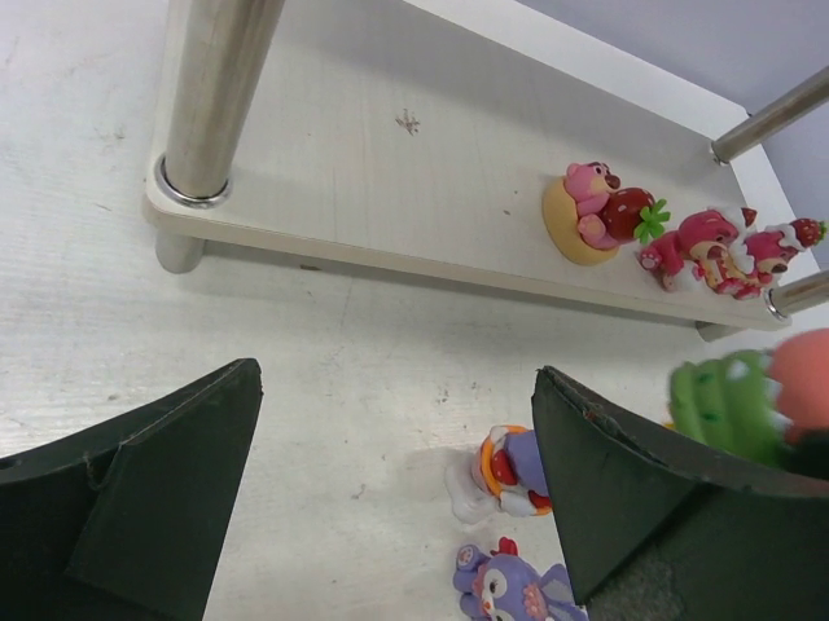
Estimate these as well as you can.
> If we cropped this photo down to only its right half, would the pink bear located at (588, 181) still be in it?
Yes.
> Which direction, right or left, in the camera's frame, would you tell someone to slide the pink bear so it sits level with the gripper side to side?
Left.
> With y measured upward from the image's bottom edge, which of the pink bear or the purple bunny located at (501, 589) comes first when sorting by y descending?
The pink bear.
